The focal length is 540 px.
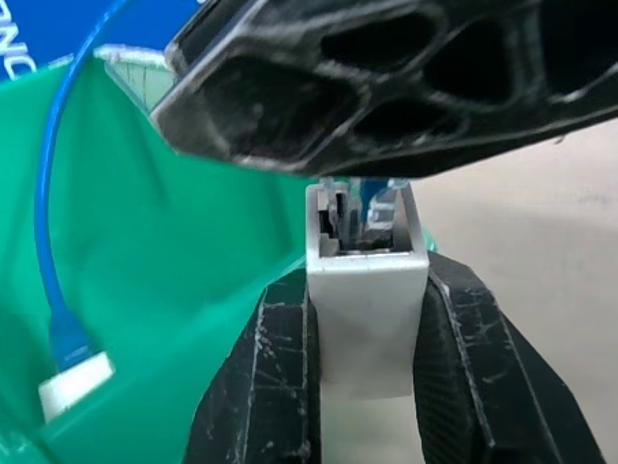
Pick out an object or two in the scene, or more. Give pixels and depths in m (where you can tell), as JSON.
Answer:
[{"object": "white block", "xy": [71, 381]}, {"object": "white coupler", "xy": [366, 317], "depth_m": 0.080}]

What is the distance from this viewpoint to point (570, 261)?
18.9cm

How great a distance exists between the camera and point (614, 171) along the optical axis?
0.231 m

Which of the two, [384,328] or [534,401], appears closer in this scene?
[534,401]

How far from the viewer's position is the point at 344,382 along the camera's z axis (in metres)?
0.088

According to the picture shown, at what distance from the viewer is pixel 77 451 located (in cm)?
9.5

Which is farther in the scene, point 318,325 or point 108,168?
point 108,168

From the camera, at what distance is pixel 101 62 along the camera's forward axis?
211mm

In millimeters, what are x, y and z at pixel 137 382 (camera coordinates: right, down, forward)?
(-32, 28, 98)

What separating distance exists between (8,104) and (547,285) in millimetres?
202

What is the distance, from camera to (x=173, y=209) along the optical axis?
223 millimetres

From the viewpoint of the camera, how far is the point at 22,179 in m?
0.200

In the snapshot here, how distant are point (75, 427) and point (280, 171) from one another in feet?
0.212

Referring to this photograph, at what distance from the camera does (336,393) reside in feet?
0.294

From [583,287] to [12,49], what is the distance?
0.334 m

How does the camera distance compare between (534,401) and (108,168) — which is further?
(108,168)

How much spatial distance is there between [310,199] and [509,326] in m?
0.033

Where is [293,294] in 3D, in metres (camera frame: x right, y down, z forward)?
(-0.002, 0.009, 0.078)
